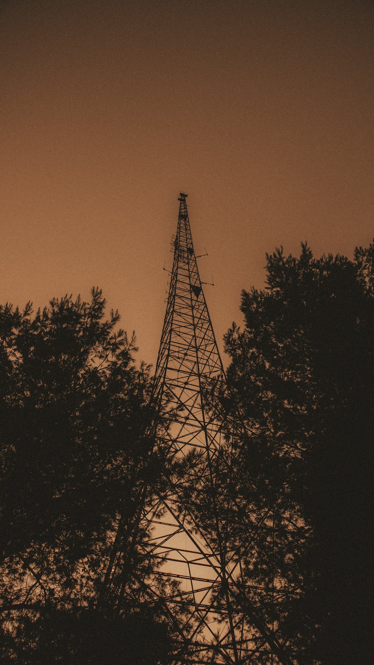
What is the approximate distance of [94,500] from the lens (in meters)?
6.12

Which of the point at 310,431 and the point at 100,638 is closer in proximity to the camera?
the point at 100,638

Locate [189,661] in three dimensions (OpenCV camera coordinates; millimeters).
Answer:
(49, 5686, 6379)

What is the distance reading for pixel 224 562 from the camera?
7129 mm

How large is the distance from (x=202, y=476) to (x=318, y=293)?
4509 millimetres

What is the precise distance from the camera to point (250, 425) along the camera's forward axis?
25.6 ft

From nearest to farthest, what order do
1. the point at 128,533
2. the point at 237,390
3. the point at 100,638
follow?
the point at 100,638, the point at 128,533, the point at 237,390

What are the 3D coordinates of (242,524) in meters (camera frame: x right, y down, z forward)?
(1.01, 3.51, 6.74)

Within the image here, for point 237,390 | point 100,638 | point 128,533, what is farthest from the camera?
point 237,390

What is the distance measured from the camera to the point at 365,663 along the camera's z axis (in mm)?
4840

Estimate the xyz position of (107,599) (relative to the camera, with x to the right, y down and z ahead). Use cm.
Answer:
(-127, 429, 593)

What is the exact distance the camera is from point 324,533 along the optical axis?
561 centimetres

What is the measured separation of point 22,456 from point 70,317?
291 centimetres

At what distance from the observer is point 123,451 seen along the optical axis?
6738mm

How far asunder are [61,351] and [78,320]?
889 millimetres

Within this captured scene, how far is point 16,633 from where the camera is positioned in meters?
5.21

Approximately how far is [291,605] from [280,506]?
1422mm

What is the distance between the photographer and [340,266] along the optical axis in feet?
27.0

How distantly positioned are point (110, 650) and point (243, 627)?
8.58ft

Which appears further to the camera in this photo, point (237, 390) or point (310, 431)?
point (237, 390)

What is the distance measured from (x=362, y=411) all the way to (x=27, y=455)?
562 cm

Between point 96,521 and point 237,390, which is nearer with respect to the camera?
point 96,521

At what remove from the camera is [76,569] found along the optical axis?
5.95m
